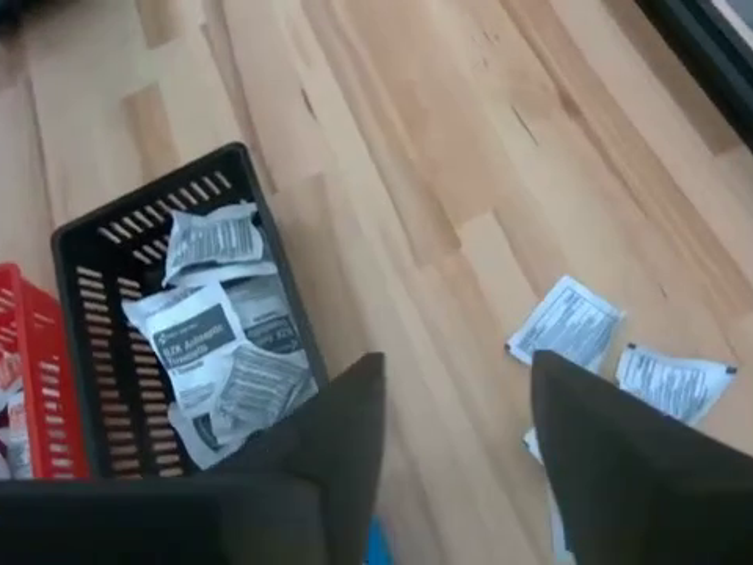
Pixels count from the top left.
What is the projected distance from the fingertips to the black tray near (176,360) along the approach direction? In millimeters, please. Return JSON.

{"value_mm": 119}

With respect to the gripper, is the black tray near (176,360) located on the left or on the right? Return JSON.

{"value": "left"}

